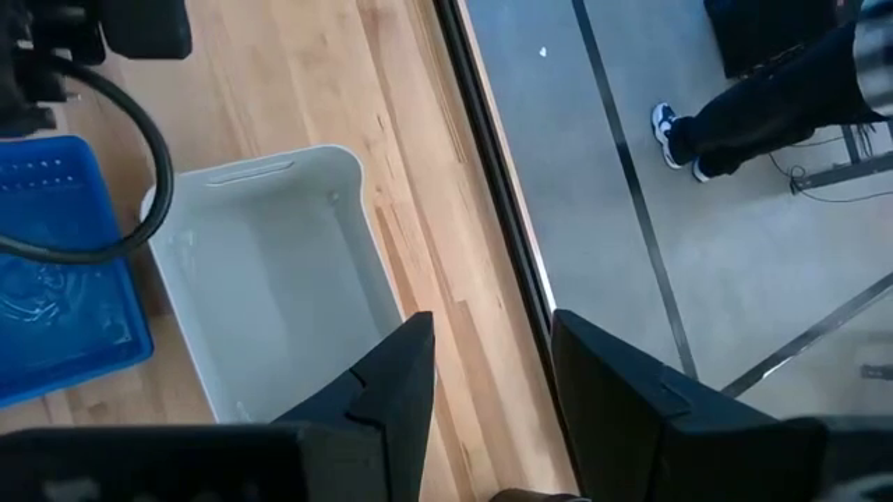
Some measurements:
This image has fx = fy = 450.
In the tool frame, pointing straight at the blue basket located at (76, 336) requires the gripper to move down.
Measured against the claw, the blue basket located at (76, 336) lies left.
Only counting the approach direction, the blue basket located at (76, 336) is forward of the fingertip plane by 19.2 centimeters.
